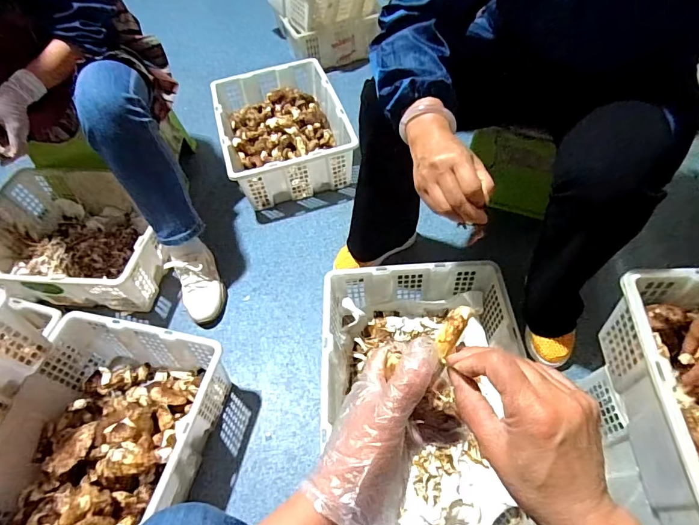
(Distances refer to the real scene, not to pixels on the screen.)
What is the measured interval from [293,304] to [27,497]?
62.5cm

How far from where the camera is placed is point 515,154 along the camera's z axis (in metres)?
0.908

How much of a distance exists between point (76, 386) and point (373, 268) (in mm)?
679

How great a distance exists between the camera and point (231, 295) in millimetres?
1032

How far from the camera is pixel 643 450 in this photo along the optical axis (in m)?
0.610

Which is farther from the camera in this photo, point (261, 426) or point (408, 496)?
point (261, 426)

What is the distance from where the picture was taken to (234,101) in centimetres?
135.6

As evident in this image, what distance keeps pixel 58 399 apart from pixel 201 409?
0.324m

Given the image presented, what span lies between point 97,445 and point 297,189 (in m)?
0.761

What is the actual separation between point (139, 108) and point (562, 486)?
87.1 cm

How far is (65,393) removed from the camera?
0.856 meters

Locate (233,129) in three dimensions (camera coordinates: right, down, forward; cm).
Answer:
(-36.3, -41.5, 128.6)

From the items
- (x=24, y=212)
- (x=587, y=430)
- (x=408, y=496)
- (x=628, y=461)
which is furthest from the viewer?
(x=24, y=212)

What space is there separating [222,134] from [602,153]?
3.133 feet

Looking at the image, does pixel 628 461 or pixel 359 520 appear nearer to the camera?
pixel 359 520

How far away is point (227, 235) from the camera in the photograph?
1.171 m

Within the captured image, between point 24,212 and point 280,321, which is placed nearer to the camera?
point 280,321

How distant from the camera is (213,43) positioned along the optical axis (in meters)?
1.861

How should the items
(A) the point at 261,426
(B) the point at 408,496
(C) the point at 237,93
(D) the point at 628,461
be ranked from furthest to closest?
(C) the point at 237,93
(A) the point at 261,426
(B) the point at 408,496
(D) the point at 628,461

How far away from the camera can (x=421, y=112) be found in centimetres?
55.8

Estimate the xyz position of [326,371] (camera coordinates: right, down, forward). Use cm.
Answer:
(-4.1, 19.8, 74.9)

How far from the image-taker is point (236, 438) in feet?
2.766

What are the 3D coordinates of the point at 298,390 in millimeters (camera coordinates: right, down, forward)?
(-111, 275, 888)
